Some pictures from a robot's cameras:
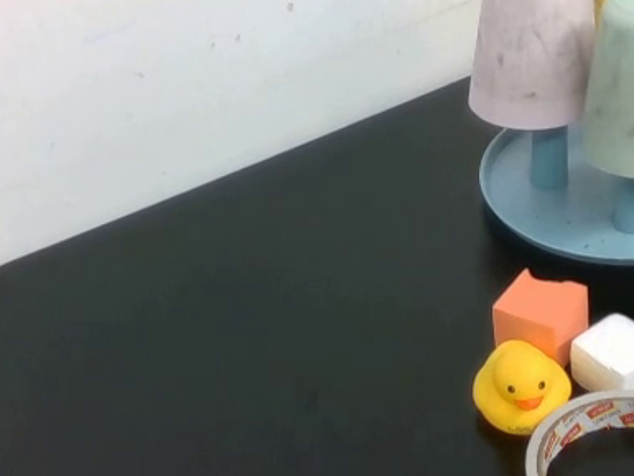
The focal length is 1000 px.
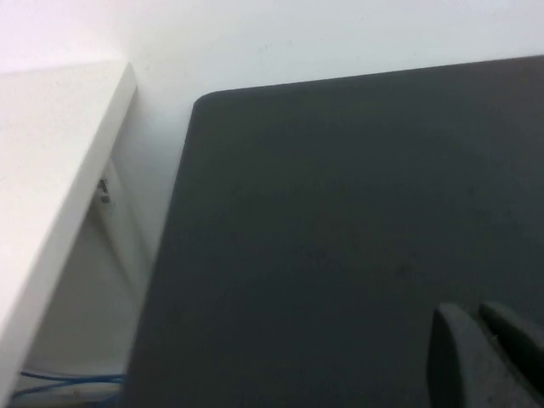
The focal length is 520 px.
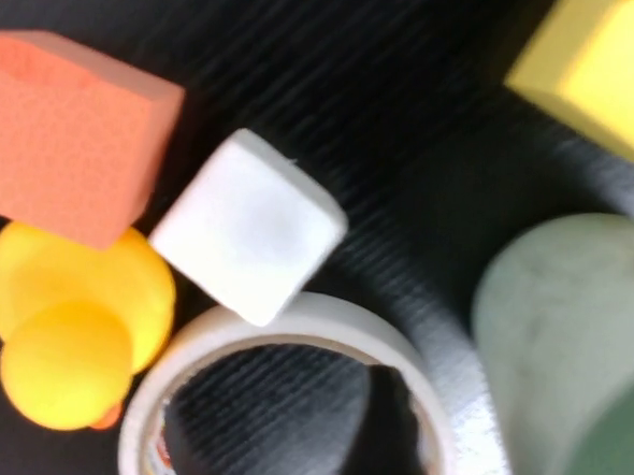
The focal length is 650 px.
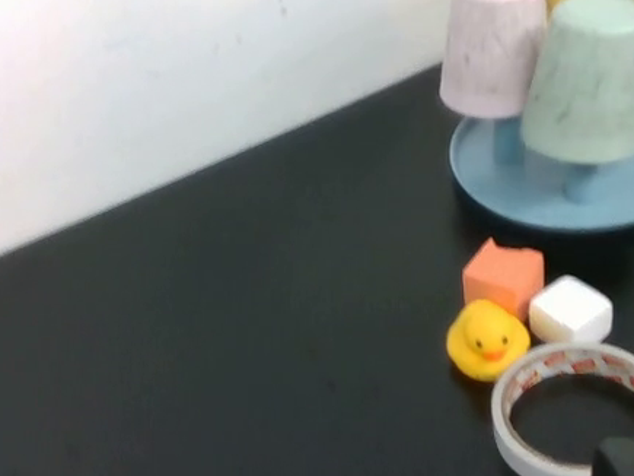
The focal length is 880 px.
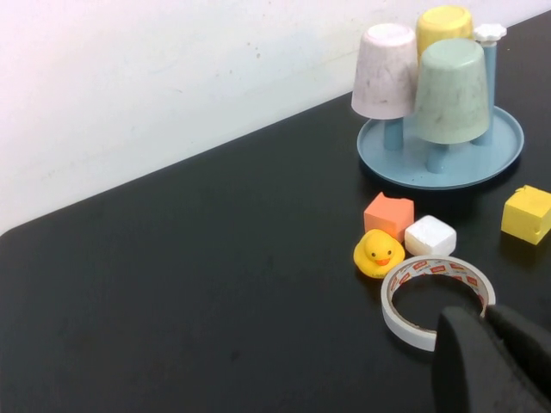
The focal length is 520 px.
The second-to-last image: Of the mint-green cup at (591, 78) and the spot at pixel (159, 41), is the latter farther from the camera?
yes
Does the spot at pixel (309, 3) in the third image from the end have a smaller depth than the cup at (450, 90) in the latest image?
yes
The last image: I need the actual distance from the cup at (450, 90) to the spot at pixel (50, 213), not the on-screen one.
50.4 cm
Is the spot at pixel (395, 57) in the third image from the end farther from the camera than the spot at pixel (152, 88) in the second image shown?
no
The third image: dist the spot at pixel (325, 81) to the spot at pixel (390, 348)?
6.8 cm
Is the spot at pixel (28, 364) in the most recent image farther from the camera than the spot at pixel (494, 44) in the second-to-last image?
no
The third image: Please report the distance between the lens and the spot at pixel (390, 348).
16.1 cm
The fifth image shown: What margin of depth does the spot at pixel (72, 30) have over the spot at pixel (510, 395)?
51.8 cm
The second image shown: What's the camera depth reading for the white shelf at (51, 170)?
43.4 cm
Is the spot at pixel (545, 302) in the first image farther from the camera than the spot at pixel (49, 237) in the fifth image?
no
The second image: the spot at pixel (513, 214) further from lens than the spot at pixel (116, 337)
no
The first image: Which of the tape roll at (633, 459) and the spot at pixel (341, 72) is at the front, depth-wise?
the tape roll at (633, 459)
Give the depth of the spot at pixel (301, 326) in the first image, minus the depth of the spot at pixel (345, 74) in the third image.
43.8 cm
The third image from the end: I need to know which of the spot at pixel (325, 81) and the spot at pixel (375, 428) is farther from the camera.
the spot at pixel (325, 81)
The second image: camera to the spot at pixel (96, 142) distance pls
46.8 cm
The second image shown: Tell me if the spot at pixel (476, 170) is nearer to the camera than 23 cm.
no
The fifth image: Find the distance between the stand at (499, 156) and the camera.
61.6 cm
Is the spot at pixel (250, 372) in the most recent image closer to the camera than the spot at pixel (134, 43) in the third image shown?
no
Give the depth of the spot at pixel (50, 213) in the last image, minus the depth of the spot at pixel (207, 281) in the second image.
28.2 cm
